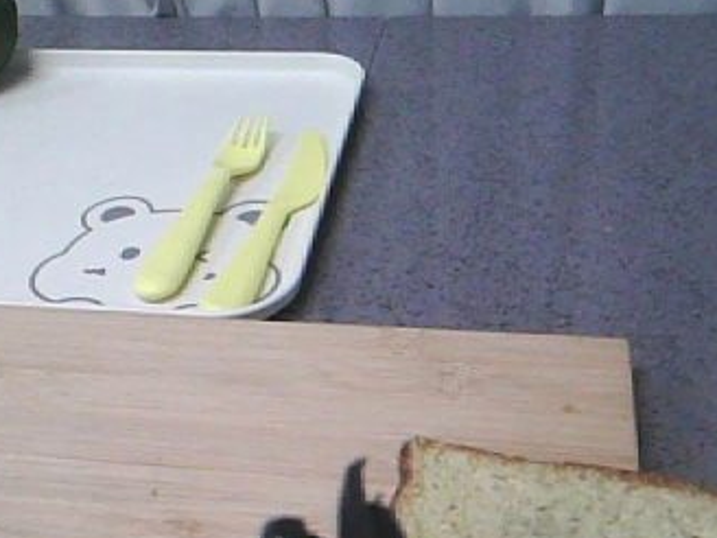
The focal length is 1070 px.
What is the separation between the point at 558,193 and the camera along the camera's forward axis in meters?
0.54

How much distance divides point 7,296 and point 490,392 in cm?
22.6

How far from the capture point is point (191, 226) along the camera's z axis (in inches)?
19.88

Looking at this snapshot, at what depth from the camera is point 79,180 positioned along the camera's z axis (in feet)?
1.86

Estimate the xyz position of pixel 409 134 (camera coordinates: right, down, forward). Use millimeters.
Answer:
(28, -74, 600)

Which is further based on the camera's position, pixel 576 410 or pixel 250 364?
pixel 250 364

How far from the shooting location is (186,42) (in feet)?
2.39

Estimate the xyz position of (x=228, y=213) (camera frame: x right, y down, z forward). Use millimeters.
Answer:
(-64, -28, 531)

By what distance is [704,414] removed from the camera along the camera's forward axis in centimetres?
40.4

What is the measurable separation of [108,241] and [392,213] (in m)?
0.14

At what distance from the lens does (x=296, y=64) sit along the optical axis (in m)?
0.66

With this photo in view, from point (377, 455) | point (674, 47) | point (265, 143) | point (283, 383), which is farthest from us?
point (674, 47)

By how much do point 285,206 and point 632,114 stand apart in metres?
0.21

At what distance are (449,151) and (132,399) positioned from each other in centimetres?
25.3

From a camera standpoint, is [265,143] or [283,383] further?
[265,143]

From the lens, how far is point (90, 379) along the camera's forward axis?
407mm

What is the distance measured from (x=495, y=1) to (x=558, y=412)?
1.363ft

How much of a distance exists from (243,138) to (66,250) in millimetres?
121

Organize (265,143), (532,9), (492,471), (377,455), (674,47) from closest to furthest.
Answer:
(492,471) < (377,455) < (265,143) < (674,47) < (532,9)

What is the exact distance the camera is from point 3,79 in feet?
2.22

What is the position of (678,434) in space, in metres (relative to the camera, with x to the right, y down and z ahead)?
(0.116, 0.060, 0.396)

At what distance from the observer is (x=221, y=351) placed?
418 millimetres
